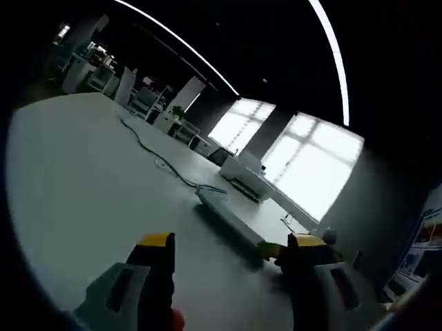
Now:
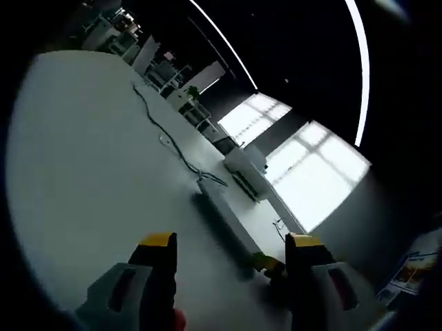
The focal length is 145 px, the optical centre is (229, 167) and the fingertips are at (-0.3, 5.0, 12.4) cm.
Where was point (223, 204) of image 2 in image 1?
[226, 211]
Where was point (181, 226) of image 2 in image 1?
[186, 234]
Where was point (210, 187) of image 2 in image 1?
[209, 196]
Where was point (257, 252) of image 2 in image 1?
[260, 242]
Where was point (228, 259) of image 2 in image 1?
[237, 256]
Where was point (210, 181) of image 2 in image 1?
[208, 190]
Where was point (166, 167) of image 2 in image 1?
[164, 186]
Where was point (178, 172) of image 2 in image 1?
[176, 189]
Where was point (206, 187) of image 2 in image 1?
[206, 198]
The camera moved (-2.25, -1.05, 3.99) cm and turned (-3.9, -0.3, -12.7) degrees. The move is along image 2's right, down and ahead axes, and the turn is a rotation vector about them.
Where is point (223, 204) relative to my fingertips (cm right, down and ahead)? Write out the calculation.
In image 1: (226, 211)
Lens distortion: small
With the camera's turn undone = (226, 211) rotated by (3.9, 0.3, 12.7) degrees = (218, 199)
Disparity in x = 218 - 223 = -5 px, too small to triangulate
Depth ≈ 27.9 cm
Right of the camera ≈ -1.2 cm
Down from the camera ≈ 7.4 cm
Offset = (right, down, depth) - fingertips = (-1.2, 7.4, 27.9) - (-0.3, 5.0, 12.4) = (-0.9, 2.4, 15.5) cm
Between the fingers? no
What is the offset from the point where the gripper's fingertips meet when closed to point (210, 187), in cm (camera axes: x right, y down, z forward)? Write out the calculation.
In image 1: (209, 196)
Lens distortion: small
With the camera's turn undone = (209, 196) rotated by (3.9, 0.3, 12.7) degrees = (205, 181)
Disparity in y = 181 - 187 = -6 px, too small to triangulate
Depth ≈ 29.0 cm
Right of the camera = (x - centre x) · depth / focal length = (210 - 229) · 29.0 / 145 = -3.8 cm
Down from the camera = (y - centre y) · depth / focal length = (187 - 167) · 29.0 / 145 = 4.0 cm
Offset = (right, down, depth) - fingertips = (-3.8, 4.0, 29.0) - (-0.3, 5.0, 12.4) = (-3.5, -1.0, 16.6) cm
Between the fingers? no
